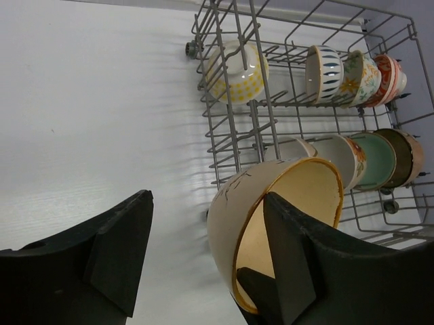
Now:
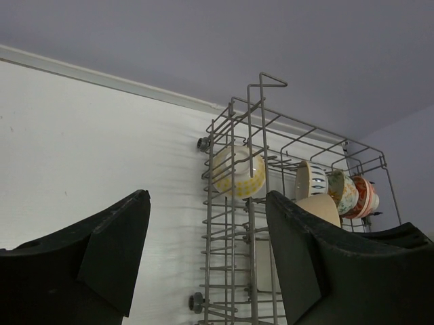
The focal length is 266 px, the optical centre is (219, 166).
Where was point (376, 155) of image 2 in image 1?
[403, 24]
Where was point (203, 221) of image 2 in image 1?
[205, 135]
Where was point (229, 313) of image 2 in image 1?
hidden
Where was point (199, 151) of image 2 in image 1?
[189, 59]
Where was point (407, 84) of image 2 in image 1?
out of view
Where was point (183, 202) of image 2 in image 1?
[182, 119]
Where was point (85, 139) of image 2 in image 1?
[56, 68]
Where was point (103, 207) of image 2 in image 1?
[97, 139]
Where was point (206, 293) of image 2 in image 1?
hidden
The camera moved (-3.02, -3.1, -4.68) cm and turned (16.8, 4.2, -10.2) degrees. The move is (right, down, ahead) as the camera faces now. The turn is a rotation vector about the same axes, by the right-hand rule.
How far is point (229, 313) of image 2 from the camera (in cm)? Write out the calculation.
In image 1: hidden, so can't triangulate
Depth by eye ≈ 51.4 cm
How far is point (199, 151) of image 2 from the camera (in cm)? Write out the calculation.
In image 1: (189, 59)
Lens distortion: small
Corrected for the turn = (189, 59) rotated by (-16.8, -4.2, 10.2) degrees = (184, 136)
Shift in x = 184 - 199 = -15 px
Pixels from centre = 184 - 219 = -35 px
Depth = (focal length × move right - pixels from centre × move ahead) / shift = (266 × (-3.02) - (-35) × (-4.68)) / (-15) = (-803.32 - 163.8) / (-15) = -967.12 / (-15) = 64.5 cm
